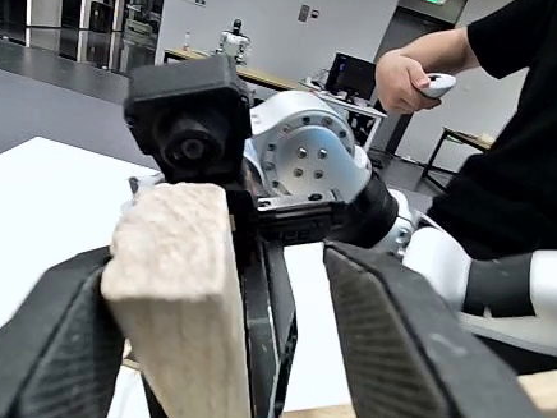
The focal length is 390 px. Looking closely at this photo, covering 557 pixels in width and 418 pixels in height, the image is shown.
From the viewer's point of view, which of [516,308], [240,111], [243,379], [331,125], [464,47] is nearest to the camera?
[243,379]

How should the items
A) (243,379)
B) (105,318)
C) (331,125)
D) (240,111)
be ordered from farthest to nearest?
(331,125), (240,111), (243,379), (105,318)

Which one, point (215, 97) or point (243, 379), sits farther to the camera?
point (215, 97)

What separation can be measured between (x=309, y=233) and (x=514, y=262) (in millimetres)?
215

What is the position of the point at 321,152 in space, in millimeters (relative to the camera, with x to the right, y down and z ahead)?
(25, -34, 245)

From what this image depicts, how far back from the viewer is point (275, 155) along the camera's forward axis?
0.778 ft

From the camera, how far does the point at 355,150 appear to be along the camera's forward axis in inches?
10.23

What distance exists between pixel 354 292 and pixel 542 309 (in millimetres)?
274

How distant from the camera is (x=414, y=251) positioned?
315 millimetres

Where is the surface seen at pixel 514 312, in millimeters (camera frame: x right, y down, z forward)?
(170, 76, 298)

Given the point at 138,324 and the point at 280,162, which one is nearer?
the point at 138,324

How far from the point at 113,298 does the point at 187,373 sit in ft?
0.089

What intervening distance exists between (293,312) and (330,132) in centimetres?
12.2

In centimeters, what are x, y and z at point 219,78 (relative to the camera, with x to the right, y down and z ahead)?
(-2.1, -4.4, 13.5)

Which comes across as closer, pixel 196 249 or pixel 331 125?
pixel 196 249

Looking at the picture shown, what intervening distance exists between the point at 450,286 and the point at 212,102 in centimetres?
25.3

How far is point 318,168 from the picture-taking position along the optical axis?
247 millimetres

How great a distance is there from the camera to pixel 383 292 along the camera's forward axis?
0.226ft

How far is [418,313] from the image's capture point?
64mm

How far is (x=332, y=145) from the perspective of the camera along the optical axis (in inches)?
9.51

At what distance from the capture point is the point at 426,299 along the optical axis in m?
0.067

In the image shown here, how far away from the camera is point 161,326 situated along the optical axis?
0.072m

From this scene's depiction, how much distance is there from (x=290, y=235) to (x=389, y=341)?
0.358 feet
